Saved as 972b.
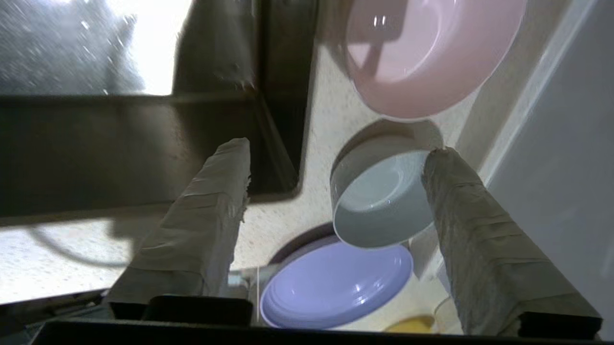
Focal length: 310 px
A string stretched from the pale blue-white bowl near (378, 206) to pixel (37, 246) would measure 325mm.
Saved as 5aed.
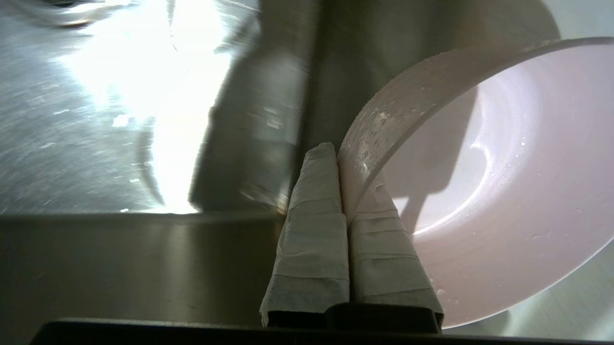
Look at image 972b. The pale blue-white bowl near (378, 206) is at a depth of 336mm.
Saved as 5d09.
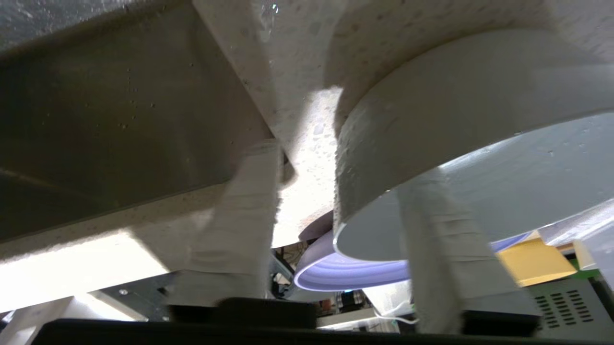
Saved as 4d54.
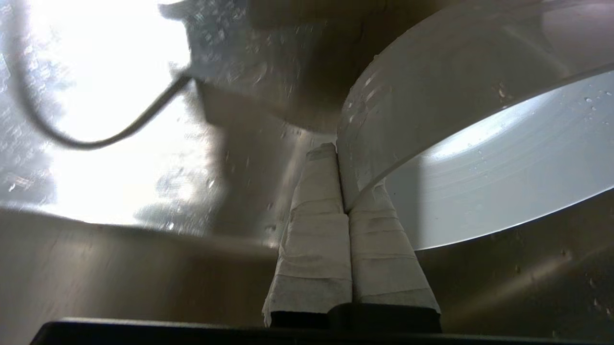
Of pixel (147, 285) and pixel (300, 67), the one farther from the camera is pixel (147, 285).
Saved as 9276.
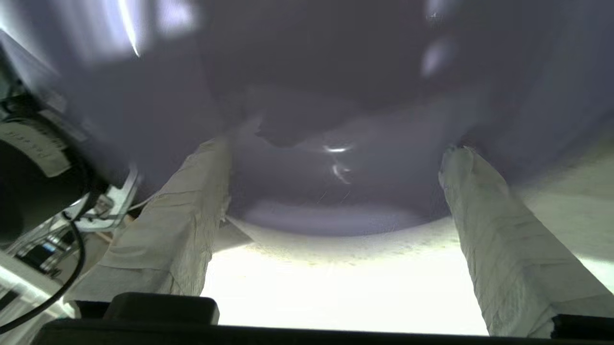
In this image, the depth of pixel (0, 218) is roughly 220mm.
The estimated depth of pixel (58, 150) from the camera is 251mm.
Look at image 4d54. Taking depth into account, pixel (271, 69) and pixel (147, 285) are 162mm apart.
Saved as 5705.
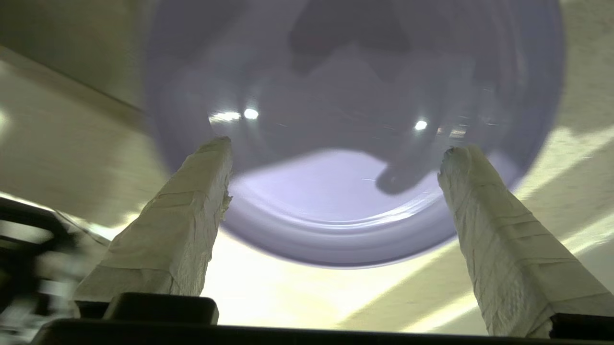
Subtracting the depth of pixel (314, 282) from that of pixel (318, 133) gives -74mm.
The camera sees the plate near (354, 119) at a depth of 183mm.
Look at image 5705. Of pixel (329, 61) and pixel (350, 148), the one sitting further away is pixel (350, 148).
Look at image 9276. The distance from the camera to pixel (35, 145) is 238mm.
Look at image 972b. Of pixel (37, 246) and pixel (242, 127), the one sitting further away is pixel (242, 127).
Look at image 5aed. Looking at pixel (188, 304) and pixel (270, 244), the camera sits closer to pixel (188, 304).
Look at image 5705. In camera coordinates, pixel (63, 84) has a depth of 177mm.
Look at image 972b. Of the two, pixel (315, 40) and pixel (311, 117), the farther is pixel (311, 117).
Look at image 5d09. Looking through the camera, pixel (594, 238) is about 205mm away.
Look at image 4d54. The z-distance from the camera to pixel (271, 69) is 155mm.
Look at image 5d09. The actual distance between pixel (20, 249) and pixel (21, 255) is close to 4mm.
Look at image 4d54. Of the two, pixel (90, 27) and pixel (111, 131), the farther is pixel (111, 131).
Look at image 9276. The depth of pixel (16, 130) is 235mm.
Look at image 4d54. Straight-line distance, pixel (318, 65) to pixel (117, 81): 98mm.
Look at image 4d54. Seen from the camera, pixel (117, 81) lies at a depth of 142mm.
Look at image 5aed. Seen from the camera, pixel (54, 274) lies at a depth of 300mm.
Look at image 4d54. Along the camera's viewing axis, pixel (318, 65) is 164mm out.
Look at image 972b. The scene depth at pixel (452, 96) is 226mm.
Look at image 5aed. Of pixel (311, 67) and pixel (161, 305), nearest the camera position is pixel (161, 305).
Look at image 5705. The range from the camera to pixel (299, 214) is 218mm.
